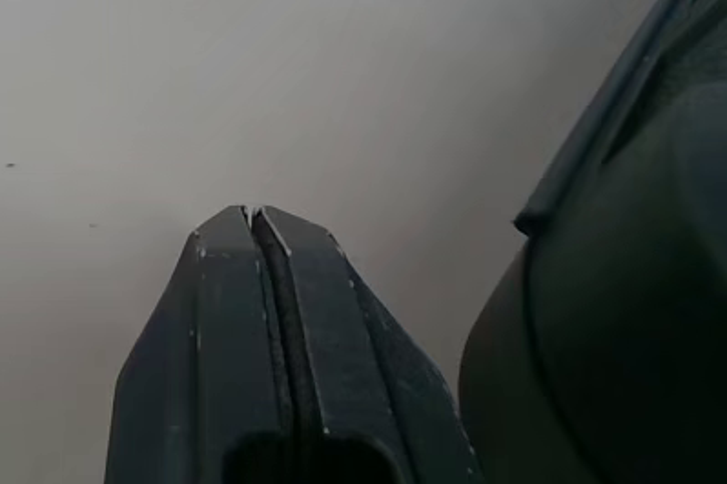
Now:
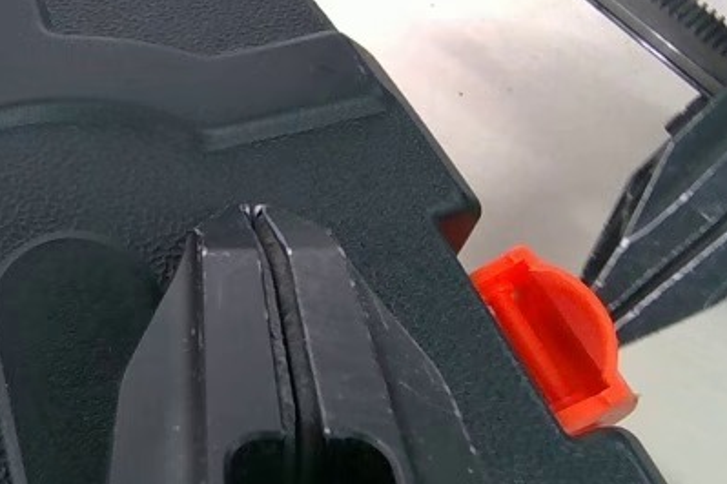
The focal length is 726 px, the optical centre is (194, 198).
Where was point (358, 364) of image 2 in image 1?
on the gripper
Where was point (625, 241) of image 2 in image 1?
out of view
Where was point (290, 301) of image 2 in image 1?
on the gripper
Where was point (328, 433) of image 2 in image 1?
on the gripper
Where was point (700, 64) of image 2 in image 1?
out of view
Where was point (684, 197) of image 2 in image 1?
out of view
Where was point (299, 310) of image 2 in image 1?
on the gripper
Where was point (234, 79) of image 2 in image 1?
out of view
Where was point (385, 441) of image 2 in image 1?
on the gripper
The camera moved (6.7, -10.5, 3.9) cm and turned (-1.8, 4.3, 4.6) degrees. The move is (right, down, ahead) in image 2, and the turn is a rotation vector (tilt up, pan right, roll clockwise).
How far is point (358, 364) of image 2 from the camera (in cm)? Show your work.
Same point in image 1: it moves with the camera, so can't triangulate
Depth by eye ≈ 6.4 cm
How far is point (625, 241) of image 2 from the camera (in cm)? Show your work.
Same point in image 1: out of view, so can't triangulate
Depth by eye ≈ 12.8 cm
